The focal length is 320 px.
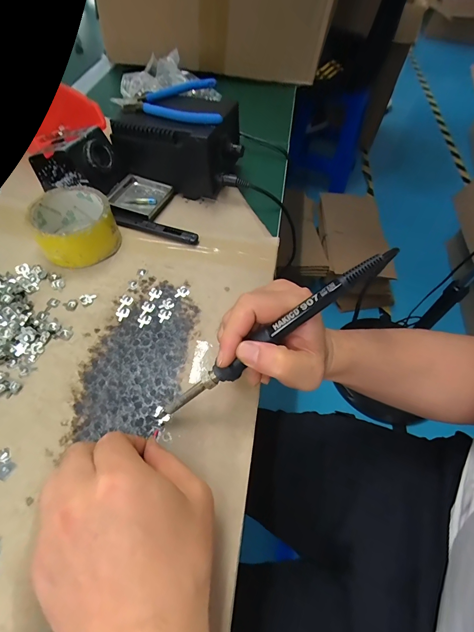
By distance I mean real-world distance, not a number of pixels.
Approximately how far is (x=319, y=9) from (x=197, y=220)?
0.50 m

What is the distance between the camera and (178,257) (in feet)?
1.25

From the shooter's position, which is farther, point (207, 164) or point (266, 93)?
point (266, 93)

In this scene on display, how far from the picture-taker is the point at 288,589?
0.41 metres

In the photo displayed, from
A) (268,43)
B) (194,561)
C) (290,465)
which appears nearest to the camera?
(194,561)

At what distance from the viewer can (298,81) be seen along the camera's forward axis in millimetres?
745

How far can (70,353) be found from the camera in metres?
0.31

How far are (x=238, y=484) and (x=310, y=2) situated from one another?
2.494ft

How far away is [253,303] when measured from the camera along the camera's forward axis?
0.23 m

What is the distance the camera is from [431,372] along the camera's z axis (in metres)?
0.32

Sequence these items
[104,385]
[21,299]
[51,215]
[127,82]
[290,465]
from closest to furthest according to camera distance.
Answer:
[104,385] < [21,299] < [51,215] < [290,465] < [127,82]

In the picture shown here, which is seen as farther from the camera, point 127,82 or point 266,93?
point 266,93

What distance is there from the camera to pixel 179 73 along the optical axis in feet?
1.96

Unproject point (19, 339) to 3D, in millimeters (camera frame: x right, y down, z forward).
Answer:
(-205, 22, 305)

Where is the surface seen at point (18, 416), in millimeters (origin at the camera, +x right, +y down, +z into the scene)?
(-184, 84, 271)

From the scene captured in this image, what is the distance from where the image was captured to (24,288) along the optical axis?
34.1 centimetres

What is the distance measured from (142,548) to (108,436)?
7.3cm

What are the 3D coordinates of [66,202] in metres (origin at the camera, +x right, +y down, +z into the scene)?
(-0.204, -0.136, 0.388)

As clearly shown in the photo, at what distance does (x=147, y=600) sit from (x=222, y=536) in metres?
0.09

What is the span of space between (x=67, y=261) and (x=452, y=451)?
507 millimetres

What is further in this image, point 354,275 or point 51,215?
point 51,215

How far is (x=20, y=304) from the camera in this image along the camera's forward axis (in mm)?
326

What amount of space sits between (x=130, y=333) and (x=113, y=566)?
20.4 centimetres
